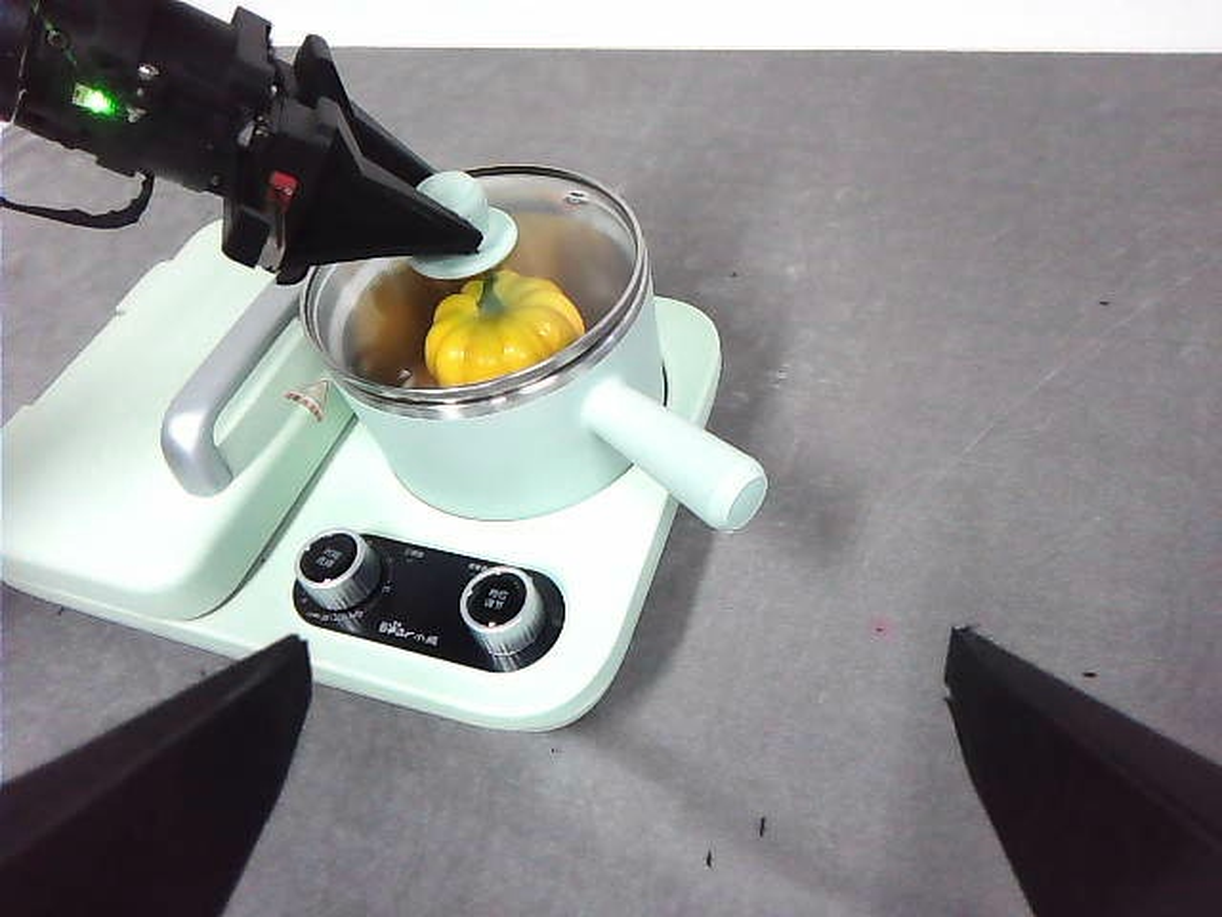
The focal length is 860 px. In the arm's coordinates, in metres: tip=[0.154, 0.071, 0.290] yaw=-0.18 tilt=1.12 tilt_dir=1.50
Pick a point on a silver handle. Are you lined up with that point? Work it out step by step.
Silver handle: pixel (197, 463)
Going straight down, the gripper lands: below the picture
Error right in the picture ≈ -0.232 m
Error up in the picture ≈ 0.203 m
Picture right, in the arm's axes = (cos(yaw), sin(yaw)) = (cos(-0.18), sin(-0.18)) = (0.984, -0.179)
Picture up, in the arm's axes = (-sin(yaw), cos(yaw)) = (0.179, 0.984)
Move = error right × picture right + error up × picture up = -0.232 × (0.984, -0.179) + 0.203 × (0.179, 0.984) = (-0.192, 0.241) m
New position = tip + move = (0.154, 0.071) + (-0.192, 0.241) = (-0.038, 0.312) m
Length of the move = √((-0.192)² + 0.241²) = 0.308 m
Lined up (within 0.02 m)? 0.308 ≥ 0.02, so no
